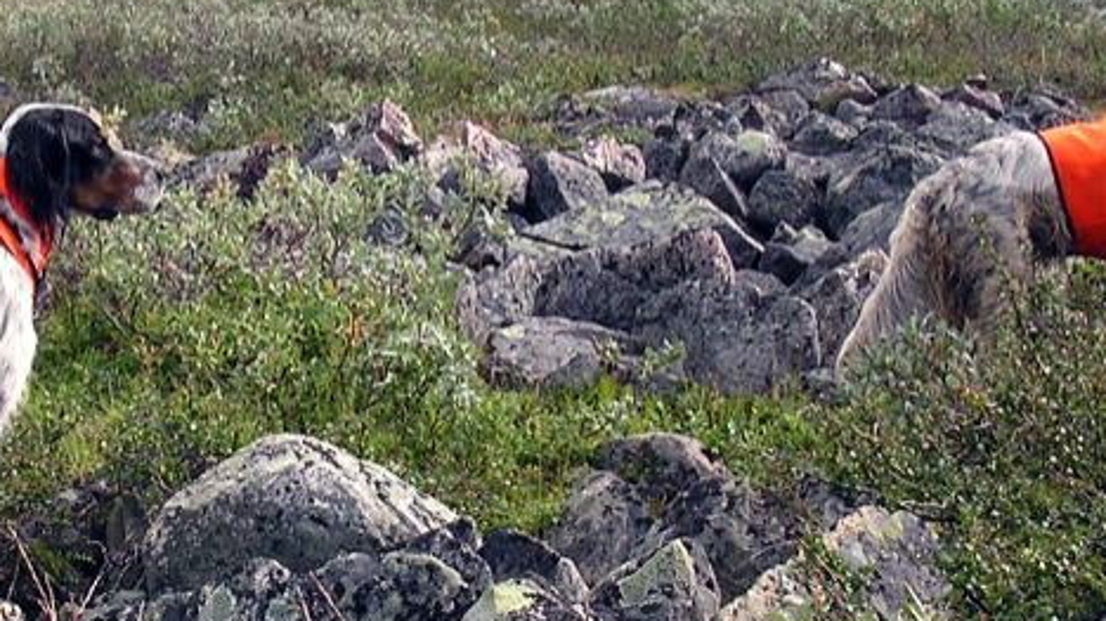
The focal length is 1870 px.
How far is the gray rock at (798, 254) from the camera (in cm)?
868.0
